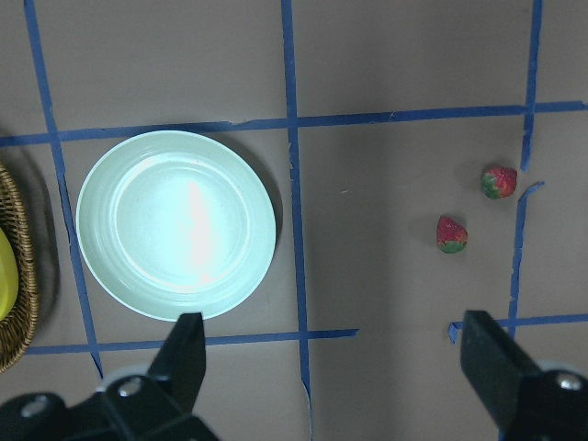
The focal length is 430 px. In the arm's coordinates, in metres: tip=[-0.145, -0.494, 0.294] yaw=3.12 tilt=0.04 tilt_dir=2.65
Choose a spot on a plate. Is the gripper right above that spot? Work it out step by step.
Plate: pixel (176, 220)
Going straight down, the gripper lands at: (307, 192)
Error right in the image: about -0.135 m
Error up in the image: about -0.025 m
Image right, in the arm's axes = (cos(yaw), sin(yaw)) = (cos(3.12), sin(3.12)) = (-1.000, 0.022)
Image up, in the arm's axes = (-sin(yaw), cos(yaw)) = (-0.022, -1.000)
Move = error right * image right + error up * image up = -0.135 * (-1.000, 0.022) + (-0.025) * (-0.022, -1.000) = (0.136, 0.022) m
Target = tip + move = (-0.145, -0.494) + (0.136, 0.022) = (-0.009, -0.472) m
Distance to move = sqrt(0.136^2 + 0.022^2) = 0.138 m
Lined up (within 0.02 m)? 0.138 >= 0.02, so no
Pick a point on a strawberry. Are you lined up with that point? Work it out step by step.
Strawberry: pixel (452, 234)
Going straight down, the gripper lands at: (307, 192)
Error right in the image: about 0.146 m
Error up in the image: about -0.042 m
Image right, in the arm's axes = (cos(yaw), sin(yaw)) = (cos(3.12), sin(3.12)) = (-1.000, 0.022)
Image up, in the arm's axes = (-sin(yaw), cos(yaw)) = (-0.022, -1.000)
Move = error right * image right + error up * image up = 0.146 * (-1.000, 0.022) + (-0.042) * (-0.022, -1.000) = (-0.145, 0.045) m
Target = tip + move = (-0.145, -0.494) + (-0.145, 0.045) = (-0.290, -0.449) m
Distance to move = sqrt((-0.145)^2 + 0.045^2) = 0.152 m
Lined up (within 0.02 m)? 0.152 >= 0.02, so no
